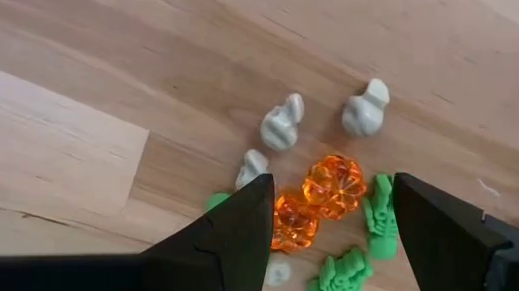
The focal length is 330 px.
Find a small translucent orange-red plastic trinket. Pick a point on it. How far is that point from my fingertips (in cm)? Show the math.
Where the fingertips would meet: at (339, 185), depth ≈ 10.9 cm
Small translucent orange-red plastic trinket: at (334, 187), depth ≈ 11.5 cm
Forward = object depth - fingertip depth = 11.5 - 10.9 = 0.6 cm
Right of the fingertips ≈ -0.1 cm
Down from the fingertips ≈ 0.2 cm
Straight-line distance = √(forward² + right² + down²) = √(0.6² + (-0.1)² + 0.2²) = 0.6 cm
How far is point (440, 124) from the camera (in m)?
0.114
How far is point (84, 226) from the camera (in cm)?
13.1
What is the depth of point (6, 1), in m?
0.096
